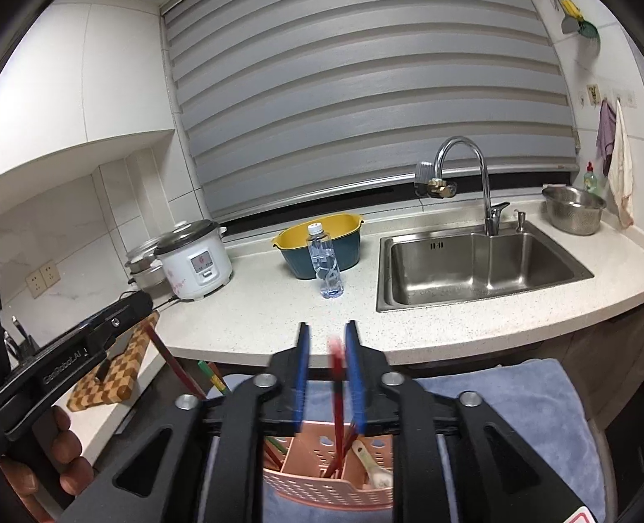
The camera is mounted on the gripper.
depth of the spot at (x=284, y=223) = 107.9 centimetres
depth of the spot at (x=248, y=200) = 102.3 centimetres
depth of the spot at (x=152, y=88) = 72.5 centimetres
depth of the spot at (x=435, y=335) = 40.4 centimetres
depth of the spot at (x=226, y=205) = 105.5 centimetres
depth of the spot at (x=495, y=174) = 78.1 centimetres
